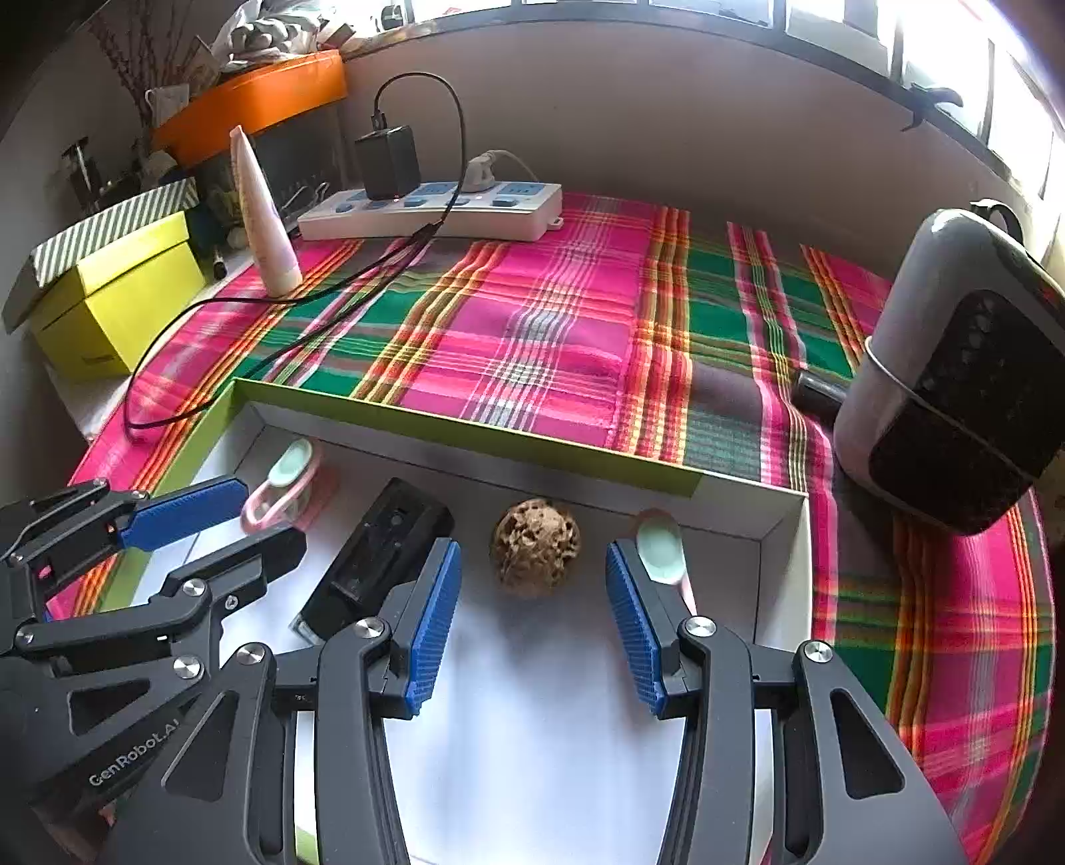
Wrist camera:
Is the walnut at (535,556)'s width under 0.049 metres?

yep

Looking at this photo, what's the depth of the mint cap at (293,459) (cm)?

14.1 centimetres

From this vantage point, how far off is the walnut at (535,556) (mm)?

111 millimetres

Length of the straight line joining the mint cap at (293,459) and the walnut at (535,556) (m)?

0.101 metres

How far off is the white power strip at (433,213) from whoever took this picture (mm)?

281 millimetres

